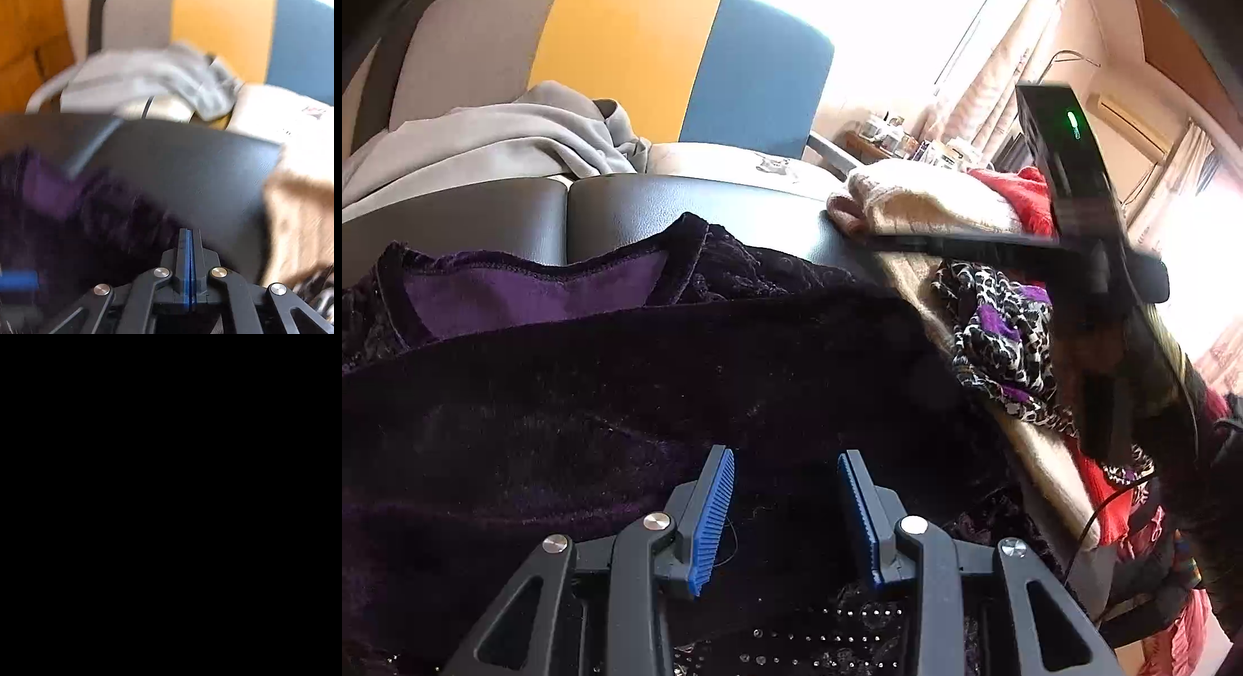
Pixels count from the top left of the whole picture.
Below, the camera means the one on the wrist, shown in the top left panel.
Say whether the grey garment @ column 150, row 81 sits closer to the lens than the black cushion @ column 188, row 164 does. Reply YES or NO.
NO
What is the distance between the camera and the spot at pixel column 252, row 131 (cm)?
41.2 cm
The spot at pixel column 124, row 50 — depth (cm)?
75.8 cm
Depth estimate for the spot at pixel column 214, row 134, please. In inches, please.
10.9 in
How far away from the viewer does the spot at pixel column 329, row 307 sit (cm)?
6.7 cm
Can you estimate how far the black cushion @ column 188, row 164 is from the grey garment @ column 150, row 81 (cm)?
39.9 cm
